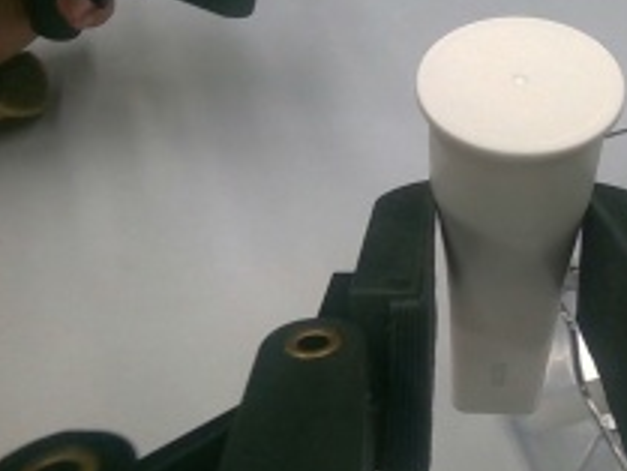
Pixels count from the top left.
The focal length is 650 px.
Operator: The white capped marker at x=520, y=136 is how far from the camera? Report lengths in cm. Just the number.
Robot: 7.3
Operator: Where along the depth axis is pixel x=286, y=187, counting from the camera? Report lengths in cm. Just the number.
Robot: 34.8
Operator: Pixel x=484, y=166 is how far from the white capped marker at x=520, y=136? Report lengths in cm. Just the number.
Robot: 0.6
